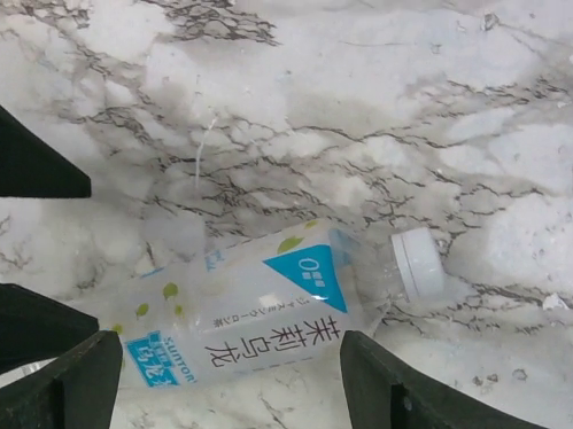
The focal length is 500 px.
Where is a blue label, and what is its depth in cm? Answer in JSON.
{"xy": [306, 266], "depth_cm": 20.4}
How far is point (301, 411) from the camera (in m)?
0.273
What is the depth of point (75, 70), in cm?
30.7
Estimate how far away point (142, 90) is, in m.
0.292
